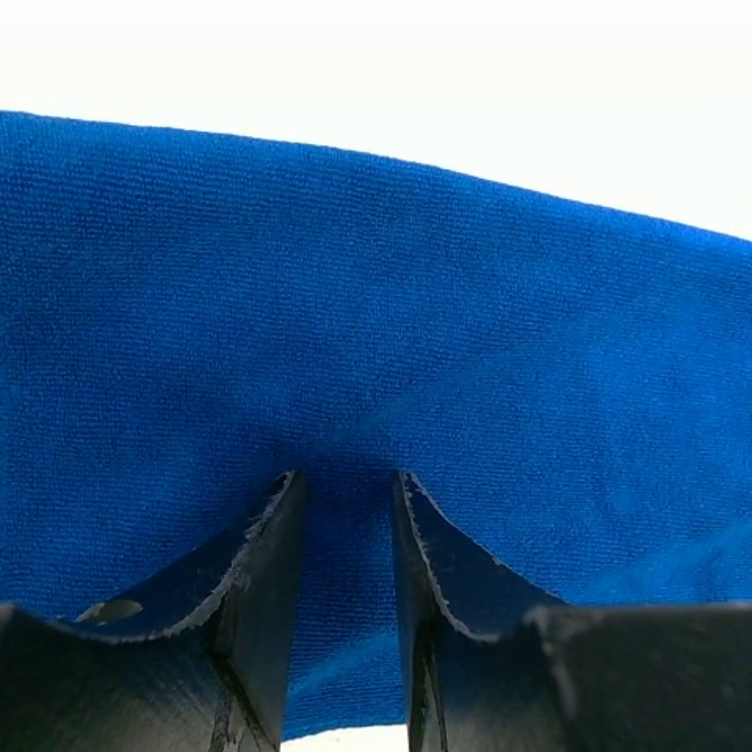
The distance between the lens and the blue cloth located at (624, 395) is seventeen centimetres.
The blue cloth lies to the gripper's right.
